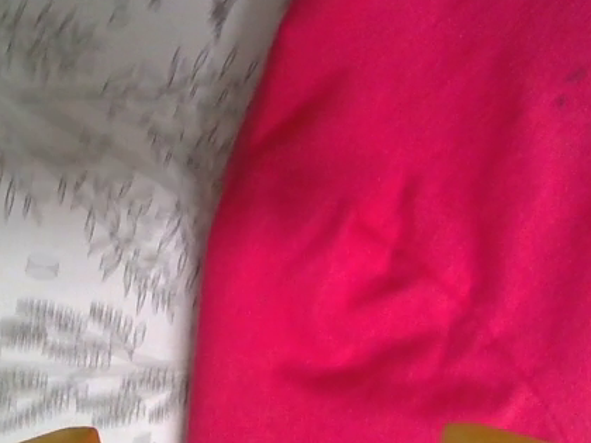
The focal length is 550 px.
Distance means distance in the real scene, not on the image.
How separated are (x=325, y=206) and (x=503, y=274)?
61mm

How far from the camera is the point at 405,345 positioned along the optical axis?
173 mm

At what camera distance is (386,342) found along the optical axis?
171 mm

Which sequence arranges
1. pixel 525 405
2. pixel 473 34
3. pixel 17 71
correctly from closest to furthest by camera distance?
pixel 17 71
pixel 473 34
pixel 525 405

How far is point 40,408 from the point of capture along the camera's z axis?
145 mm

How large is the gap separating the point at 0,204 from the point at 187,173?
4.9 centimetres

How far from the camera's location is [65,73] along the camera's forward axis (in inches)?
5.49

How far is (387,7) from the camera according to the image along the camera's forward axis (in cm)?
15.5

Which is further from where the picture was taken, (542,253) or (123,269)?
(542,253)

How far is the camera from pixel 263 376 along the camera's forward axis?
0.530 ft

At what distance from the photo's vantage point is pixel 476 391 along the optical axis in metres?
0.18

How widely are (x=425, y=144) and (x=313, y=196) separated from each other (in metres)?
0.04

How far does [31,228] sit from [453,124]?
0.12 metres

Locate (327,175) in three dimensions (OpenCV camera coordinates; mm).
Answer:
(9, -13, 159)

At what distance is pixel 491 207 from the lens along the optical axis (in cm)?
17.1

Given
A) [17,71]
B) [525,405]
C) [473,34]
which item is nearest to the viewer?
[17,71]

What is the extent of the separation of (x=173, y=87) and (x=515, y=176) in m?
0.10

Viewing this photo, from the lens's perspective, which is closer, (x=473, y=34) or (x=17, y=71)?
(x=17, y=71)

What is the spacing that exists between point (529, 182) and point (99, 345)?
136 mm

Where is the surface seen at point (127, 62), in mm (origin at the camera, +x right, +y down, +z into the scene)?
(-45, -42, 144)

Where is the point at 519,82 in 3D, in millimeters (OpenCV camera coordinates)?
(64, -40, 164)

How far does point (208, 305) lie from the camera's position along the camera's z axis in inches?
6.04

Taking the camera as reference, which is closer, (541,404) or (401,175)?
(401,175)
